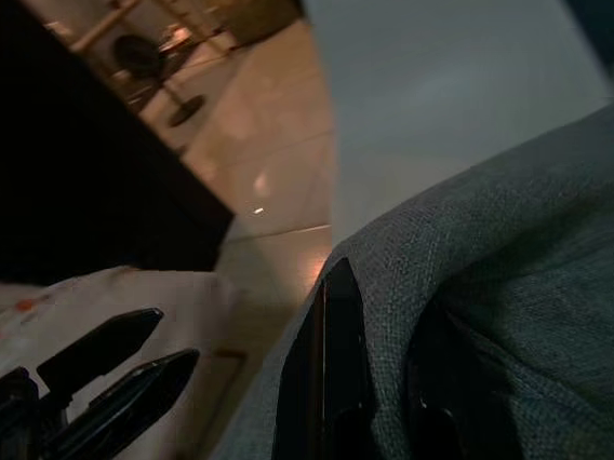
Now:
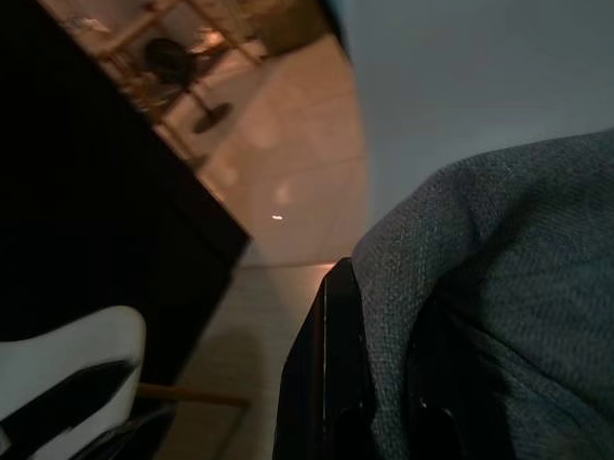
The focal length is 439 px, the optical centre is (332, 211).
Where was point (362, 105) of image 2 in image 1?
[325, 63]
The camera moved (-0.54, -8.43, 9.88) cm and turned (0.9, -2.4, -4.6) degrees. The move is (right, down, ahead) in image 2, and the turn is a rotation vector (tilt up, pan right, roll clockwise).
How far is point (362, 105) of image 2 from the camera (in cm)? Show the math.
Match in image 1: (325, 63)
Lens distortion: small
With the camera's turn undone = (325, 63) rotated by (-0.9, 2.4, 4.6) degrees = (355, 71)
Shift in y = 71 − 105 = -34 px
Pixels from centre = 71 − 211 = -140 px
Depth = (focal length × move down − pixels from centre × move ahead) / shift = (439 × (-8.43) − (-140) × 9.88) / (-34) = (-3700.77 − (-1383.2)) / (-34) = -2317.57 / (-34) = 68.2 cm
